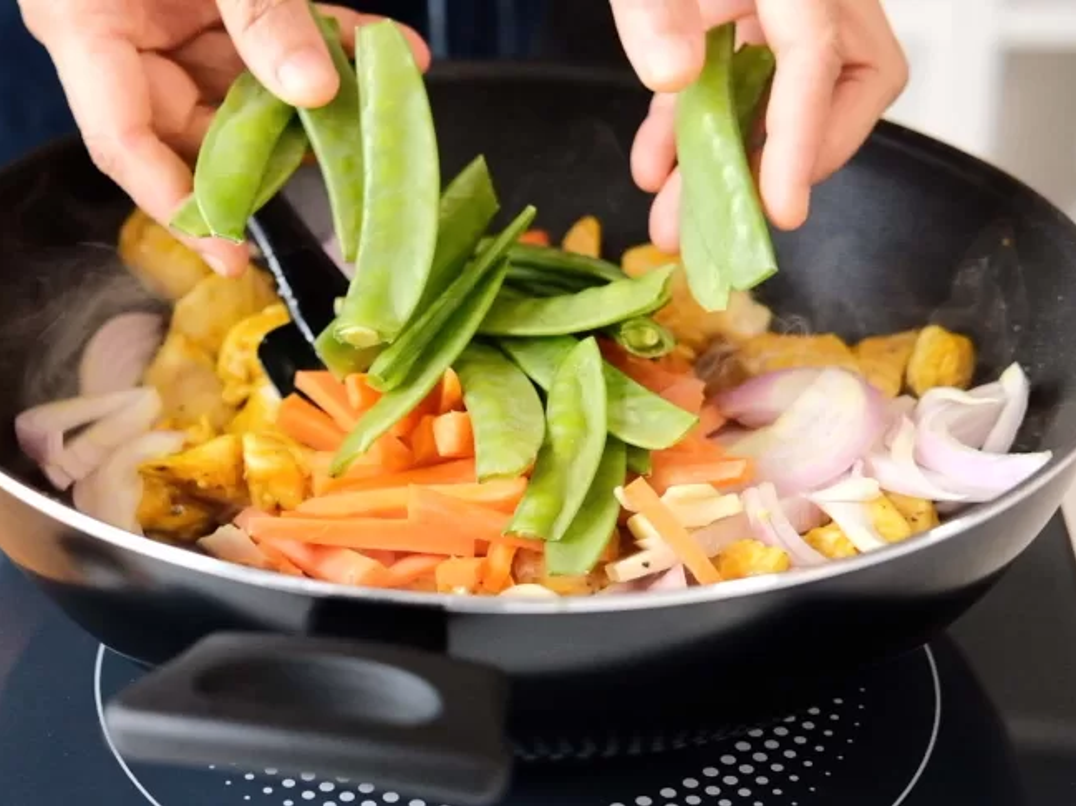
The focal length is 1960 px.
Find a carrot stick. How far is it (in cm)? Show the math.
Position in the image: (400, 501)
Edge pixels: (261, 514), (523, 491)
Size in the image = √((523 - 261)² + (514 - 491)²) = 263 px
Real size ≈ 5.9 cm
Depth = focal length × real size / size in the image = 1960 × 5.9 / 263 = 44.0 cm
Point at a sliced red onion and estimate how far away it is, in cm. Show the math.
Position in the image: (818, 433)
Edge pixels: (756, 475), (879, 392)
Size in the image = √((879 - 756)² + (475 - 392)²) = 148 px
Real size ≈ 3.6 cm
Depth = focal length × real size / size in the image = 1960 × 3.6 / 148 = 47.7 cm
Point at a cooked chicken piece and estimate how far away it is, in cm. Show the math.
Position in the image: (693, 314)
Edge pixels: (620, 259), (755, 335)
Size in the image = √((755 - 620)² + (335 - 259)²) = 155 px
Real size ≈ 4.2 cm
Depth = focal length × real size / size in the image = 1960 × 4.2 / 155 = 53.1 cm
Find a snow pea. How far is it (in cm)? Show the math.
Position in the image: (392, 189)
Edge pixels: (385, 342), (395, 24)
Size in the image = √((395 - 385)² + (342 - 24)²) = 318 px
Real size ≈ 7.2 cm
Depth = focal length × real size / size in the image = 1960 × 7.2 / 318 = 44.4 cm
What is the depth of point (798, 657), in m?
0.39
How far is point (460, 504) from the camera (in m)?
0.43
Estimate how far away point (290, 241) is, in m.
0.51
